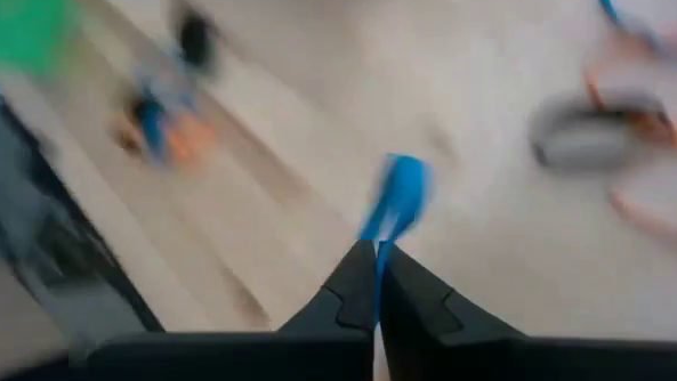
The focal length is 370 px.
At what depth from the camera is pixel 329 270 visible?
0.805 feet

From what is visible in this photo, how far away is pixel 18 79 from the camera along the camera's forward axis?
45.5 cm

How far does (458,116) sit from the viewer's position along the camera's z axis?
210 mm

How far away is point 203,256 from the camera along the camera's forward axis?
29.9cm

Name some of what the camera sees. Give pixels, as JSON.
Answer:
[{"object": "blue rubber band", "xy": [399, 195]}]

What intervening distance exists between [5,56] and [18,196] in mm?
2351

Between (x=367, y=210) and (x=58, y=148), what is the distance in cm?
37.2

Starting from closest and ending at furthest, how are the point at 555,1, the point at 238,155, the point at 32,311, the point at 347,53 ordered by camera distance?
1. the point at 555,1
2. the point at 347,53
3. the point at 238,155
4. the point at 32,311

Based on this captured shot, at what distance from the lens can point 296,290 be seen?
257 millimetres

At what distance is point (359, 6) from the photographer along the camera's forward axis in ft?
0.80

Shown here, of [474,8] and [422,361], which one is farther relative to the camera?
[474,8]

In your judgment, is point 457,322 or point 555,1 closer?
point 457,322

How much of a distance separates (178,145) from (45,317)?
88.97 inches

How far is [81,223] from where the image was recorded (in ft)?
1.25

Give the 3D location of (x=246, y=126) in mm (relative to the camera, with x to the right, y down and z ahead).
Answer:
(-70, -49, 284)

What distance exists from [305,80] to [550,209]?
0.571 ft

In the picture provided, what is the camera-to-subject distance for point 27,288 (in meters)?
2.07

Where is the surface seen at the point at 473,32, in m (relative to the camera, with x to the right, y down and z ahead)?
(0.076, -0.090, 0.208)
